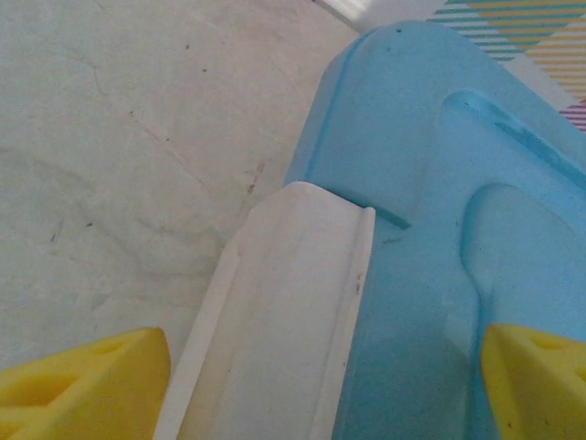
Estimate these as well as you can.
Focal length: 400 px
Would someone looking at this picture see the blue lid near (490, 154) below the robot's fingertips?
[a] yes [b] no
b
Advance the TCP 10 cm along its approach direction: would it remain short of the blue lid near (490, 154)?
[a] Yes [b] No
b
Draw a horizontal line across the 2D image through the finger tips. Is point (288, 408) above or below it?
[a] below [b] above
a
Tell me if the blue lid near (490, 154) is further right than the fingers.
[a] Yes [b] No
a
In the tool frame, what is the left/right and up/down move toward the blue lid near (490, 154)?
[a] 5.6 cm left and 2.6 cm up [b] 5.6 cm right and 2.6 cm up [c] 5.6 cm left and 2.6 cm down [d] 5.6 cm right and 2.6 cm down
b
